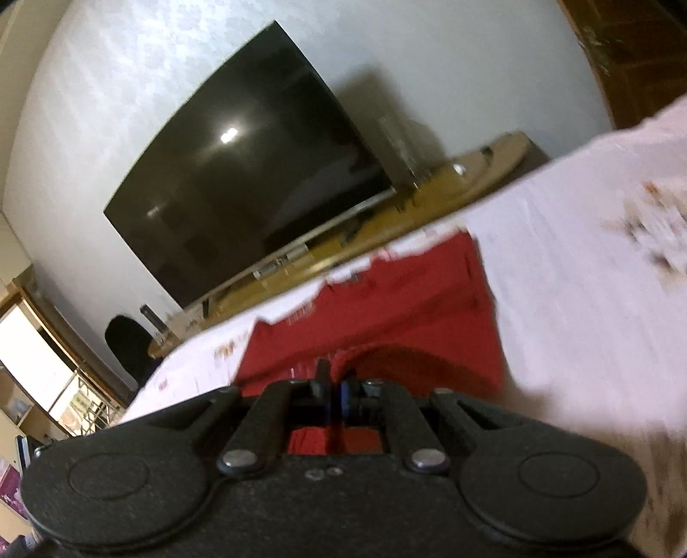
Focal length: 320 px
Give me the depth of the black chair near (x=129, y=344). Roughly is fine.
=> 2.12 m
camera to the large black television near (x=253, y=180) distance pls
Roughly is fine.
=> 1.05 m
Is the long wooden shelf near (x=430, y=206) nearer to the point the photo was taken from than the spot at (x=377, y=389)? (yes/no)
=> No
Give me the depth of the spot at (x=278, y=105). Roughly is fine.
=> 0.87 m
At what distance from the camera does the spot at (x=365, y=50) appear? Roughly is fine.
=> 0.92 m
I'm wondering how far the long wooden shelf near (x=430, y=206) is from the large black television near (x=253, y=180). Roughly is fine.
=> 0.60 m
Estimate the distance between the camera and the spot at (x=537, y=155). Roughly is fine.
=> 0.99 m
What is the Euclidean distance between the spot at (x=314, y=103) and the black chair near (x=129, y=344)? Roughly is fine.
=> 2.23 m
